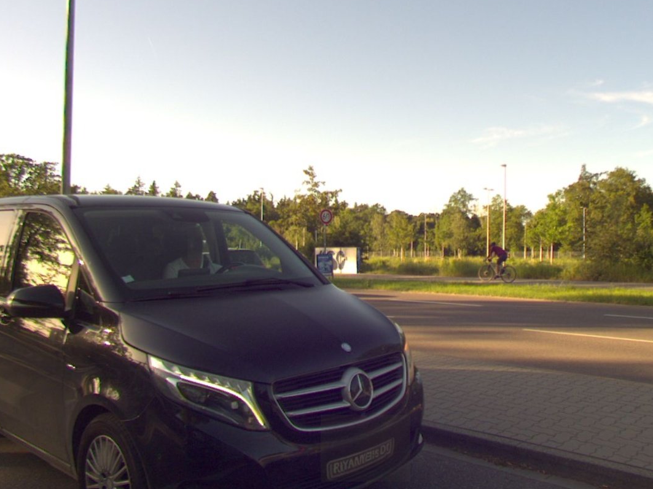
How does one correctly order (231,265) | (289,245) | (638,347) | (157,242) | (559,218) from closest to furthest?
(231,265) < (289,245) < (157,242) < (638,347) < (559,218)

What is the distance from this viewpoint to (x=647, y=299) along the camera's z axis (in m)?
15.7

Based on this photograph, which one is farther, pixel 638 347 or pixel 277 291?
pixel 638 347

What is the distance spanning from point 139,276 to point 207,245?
4.52 ft

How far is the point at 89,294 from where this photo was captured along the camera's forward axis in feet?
13.7

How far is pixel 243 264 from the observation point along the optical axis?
4.16m

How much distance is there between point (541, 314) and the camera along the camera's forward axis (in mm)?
13031

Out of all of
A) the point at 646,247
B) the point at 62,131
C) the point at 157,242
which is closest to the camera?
the point at 157,242

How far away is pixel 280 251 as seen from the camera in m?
4.54

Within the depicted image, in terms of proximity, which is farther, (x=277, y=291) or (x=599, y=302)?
(x=599, y=302)

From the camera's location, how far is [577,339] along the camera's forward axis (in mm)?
9177

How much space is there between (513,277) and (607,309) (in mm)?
9872

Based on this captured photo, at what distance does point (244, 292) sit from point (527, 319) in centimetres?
948

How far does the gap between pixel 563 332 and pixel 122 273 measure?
8.40 m

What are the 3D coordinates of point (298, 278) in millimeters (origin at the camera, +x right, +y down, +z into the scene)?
(-177, 214, 4025)

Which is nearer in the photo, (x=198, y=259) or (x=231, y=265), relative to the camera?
(x=231, y=265)

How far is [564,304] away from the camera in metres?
16.1

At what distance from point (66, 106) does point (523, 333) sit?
9.52 m

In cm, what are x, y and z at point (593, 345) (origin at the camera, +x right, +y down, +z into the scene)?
(382, 141, 853)

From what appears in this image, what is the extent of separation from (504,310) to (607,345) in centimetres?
535

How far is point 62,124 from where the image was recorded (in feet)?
40.4

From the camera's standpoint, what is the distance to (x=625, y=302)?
15879 mm

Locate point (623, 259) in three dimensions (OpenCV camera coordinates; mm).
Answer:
(12380, 612, 24779)
